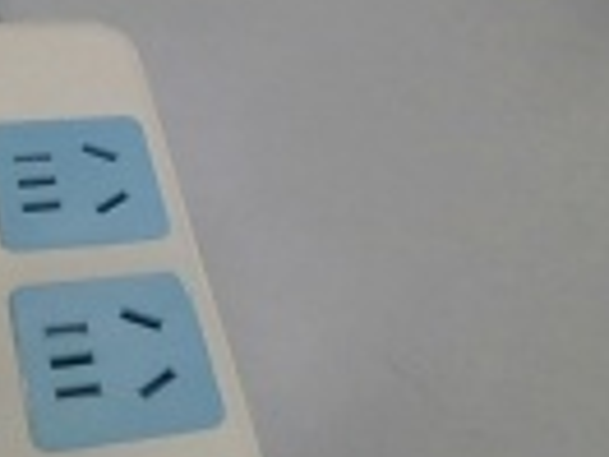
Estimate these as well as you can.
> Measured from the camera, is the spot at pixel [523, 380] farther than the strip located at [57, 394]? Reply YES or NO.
YES
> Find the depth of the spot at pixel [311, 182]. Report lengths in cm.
26.2
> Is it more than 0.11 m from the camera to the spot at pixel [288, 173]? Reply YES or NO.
YES
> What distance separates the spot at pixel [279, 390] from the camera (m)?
0.221
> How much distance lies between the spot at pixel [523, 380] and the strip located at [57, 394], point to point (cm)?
11.5
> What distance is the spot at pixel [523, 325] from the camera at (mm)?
250
